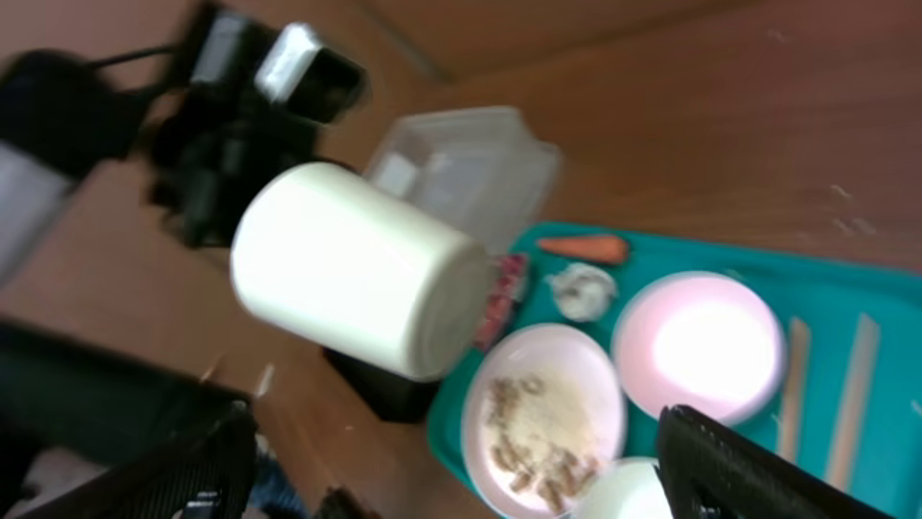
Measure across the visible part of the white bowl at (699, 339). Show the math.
Actual size: about 12.2 cm
Edges: (614, 338), (785, 355)
Apparent size = sqrt((785 - 614)^2 + (355 - 338)^2) = 172 px
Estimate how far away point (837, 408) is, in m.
0.312
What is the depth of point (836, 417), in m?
0.310
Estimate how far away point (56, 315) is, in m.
0.813
